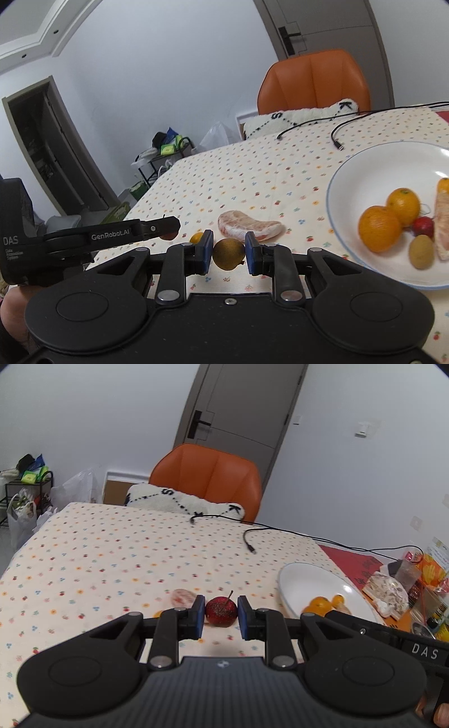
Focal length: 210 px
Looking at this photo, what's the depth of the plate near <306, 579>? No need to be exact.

37 cm

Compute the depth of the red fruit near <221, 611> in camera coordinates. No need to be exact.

14 cm

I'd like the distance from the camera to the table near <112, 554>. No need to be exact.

30 cm

